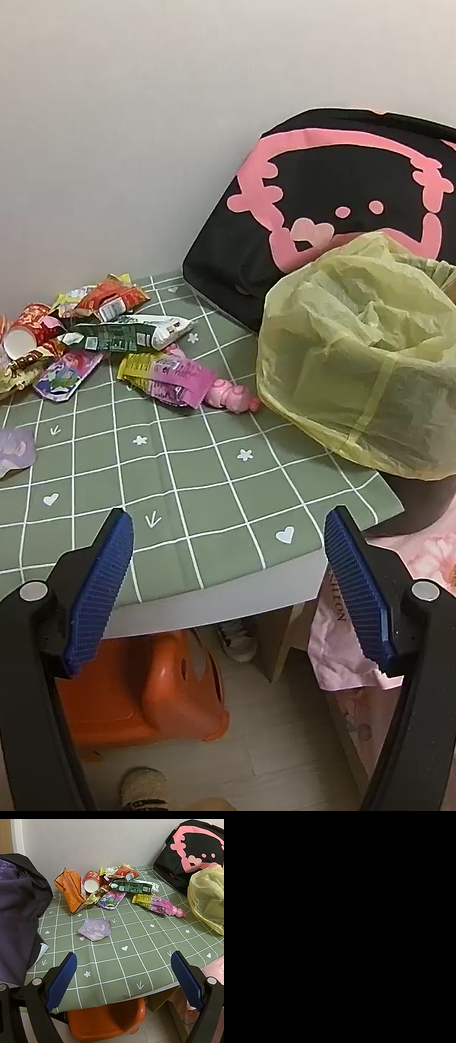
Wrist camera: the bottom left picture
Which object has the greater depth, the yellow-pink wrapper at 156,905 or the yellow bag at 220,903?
yellow-pink wrapper
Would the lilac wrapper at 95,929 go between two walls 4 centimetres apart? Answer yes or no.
No
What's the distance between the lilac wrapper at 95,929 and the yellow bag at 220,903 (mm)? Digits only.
336
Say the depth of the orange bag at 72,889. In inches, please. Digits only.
14.8
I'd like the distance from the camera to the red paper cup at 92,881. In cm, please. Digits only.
42.1
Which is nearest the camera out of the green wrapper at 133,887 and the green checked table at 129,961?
green checked table
